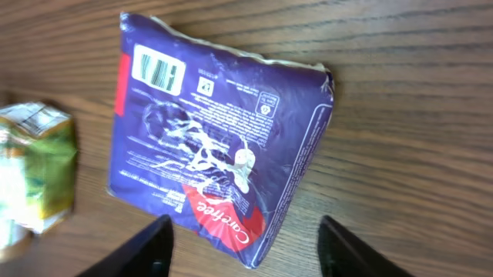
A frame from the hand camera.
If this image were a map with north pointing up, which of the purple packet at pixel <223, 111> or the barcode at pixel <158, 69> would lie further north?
the barcode
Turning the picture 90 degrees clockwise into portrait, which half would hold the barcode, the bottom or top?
top
